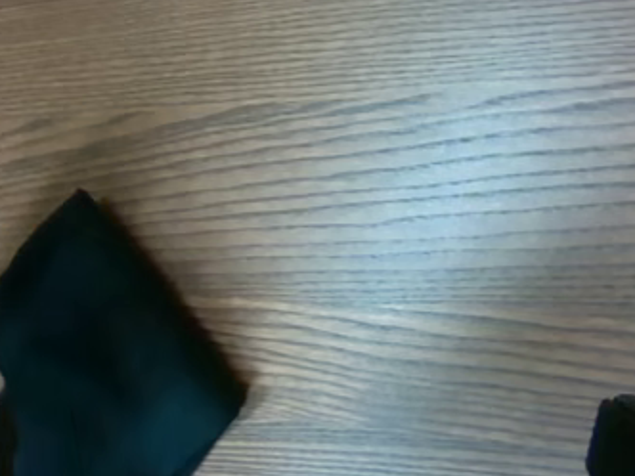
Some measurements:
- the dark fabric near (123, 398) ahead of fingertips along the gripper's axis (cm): 22.4
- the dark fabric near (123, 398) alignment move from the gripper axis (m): 0.112 to the left; 0.201 down
